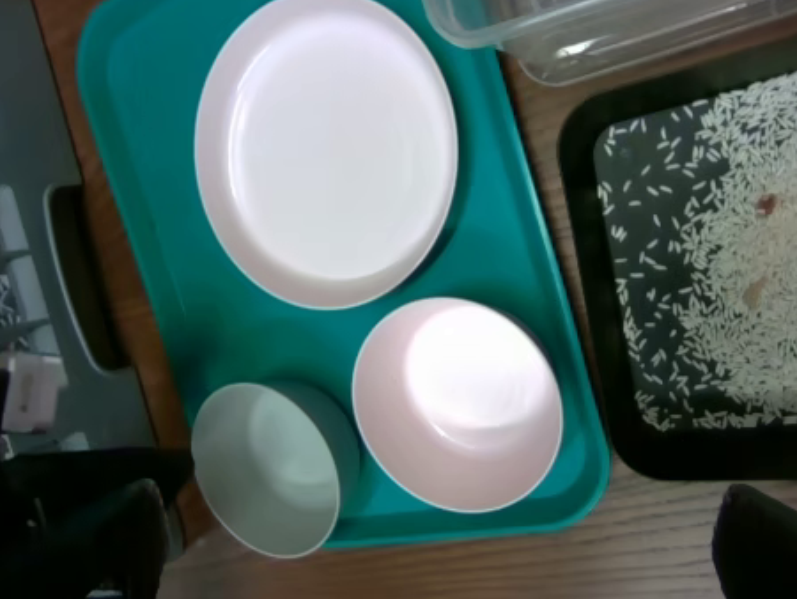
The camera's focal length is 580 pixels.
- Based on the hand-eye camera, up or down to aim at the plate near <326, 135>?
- Up.
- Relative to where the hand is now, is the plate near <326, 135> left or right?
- Left.
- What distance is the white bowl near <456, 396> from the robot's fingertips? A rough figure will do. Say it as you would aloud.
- Twenty-six centimetres.
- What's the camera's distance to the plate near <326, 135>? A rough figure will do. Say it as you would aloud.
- Thirty-six centimetres.
